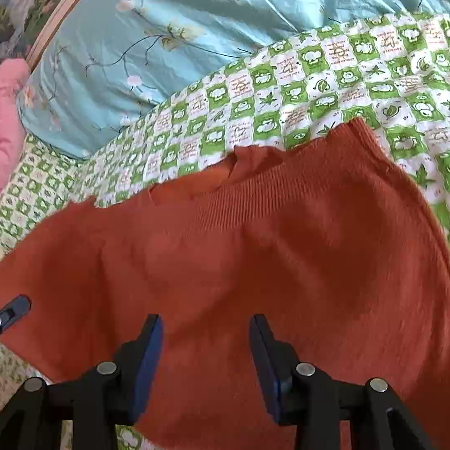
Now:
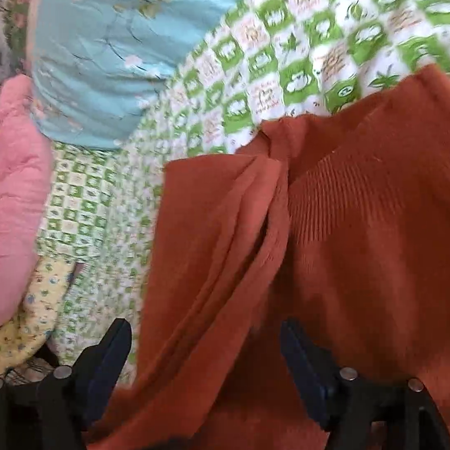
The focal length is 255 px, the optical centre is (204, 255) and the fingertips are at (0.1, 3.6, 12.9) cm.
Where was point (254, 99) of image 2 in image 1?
[230, 132]
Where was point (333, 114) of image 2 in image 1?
[287, 150]
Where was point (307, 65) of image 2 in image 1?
[276, 116]
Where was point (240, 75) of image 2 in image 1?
[222, 114]
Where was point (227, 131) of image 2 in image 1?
[202, 152]
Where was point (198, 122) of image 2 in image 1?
[177, 143]
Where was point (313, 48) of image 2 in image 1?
[283, 105]
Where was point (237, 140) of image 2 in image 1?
[209, 160]
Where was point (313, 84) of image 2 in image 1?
[277, 129]
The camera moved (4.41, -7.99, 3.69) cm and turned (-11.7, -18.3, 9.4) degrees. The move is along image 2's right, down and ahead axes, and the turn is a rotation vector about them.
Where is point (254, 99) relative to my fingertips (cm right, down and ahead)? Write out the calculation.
In image 1: (230, 132)
Lens distortion: too large to triangulate
Depth ~ 21.9 cm
Right of the camera ~ 5.0 cm
Down from the camera ~ -15.7 cm
From the fingertips = (right, down, depth) - fingertips = (5.0, -15.7, 21.9) - (0.1, 3.6, 12.9) = (4.9, -19.3, 9.0) cm
If I closed now, would that point be between the fingertips? no
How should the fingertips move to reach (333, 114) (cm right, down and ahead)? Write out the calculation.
In image 1: (287, 150)
Lens distortion: too large to triangulate
Depth ~ 15.4 cm
Right of the camera ~ 9.8 cm
Down from the camera ~ -10.7 cm
From the fingertips = (right, down, depth) - fingertips = (9.8, -10.7, 15.4) - (0.1, 3.6, 12.9) = (9.7, -14.3, 2.5) cm
If I closed now, would that point be between the fingertips? no
